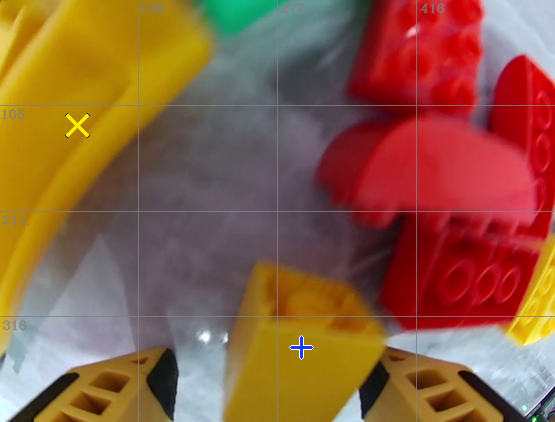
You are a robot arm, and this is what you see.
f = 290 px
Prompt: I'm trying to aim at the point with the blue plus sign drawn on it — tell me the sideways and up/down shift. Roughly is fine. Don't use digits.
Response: right: zero centimetres, up: three centimetres

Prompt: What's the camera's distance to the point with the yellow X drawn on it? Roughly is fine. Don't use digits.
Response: four centimetres

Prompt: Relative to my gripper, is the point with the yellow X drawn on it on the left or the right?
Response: left

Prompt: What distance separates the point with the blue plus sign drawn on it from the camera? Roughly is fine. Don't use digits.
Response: six centimetres

